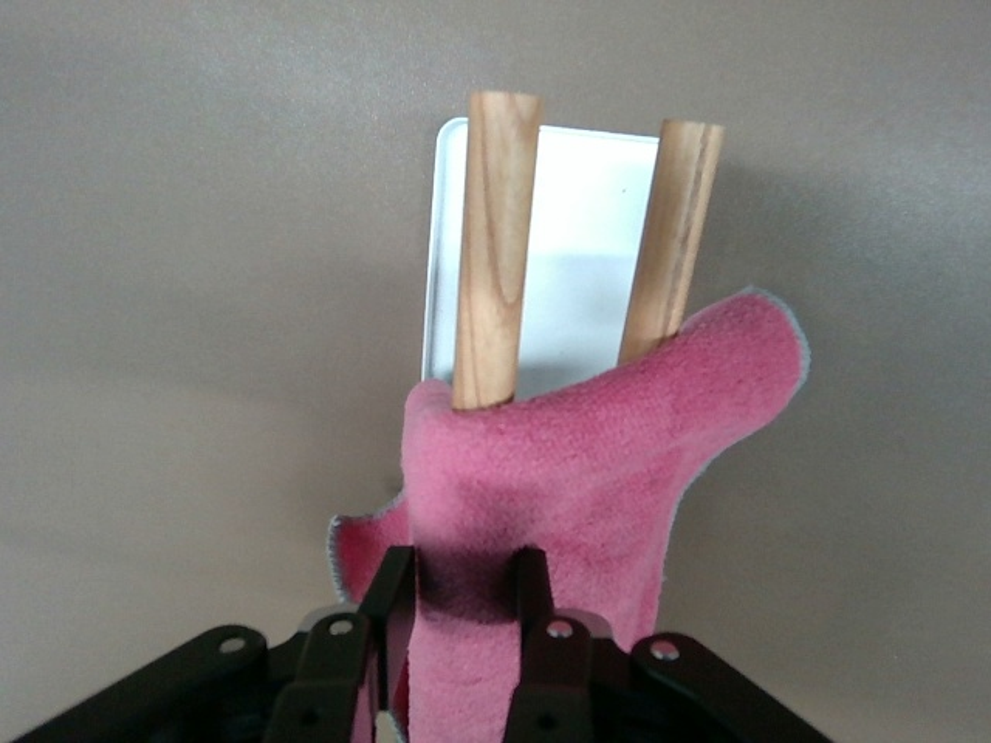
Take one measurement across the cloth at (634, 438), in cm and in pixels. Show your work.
Physical size ~ 13.1 cm
Edges: (418, 591), (796, 324)
Apparent size = sqrt((796 - 418)**2 + (591 - 324)**2) = 463 px
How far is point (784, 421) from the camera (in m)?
0.27
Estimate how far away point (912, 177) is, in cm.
23.4
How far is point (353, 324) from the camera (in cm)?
27.2
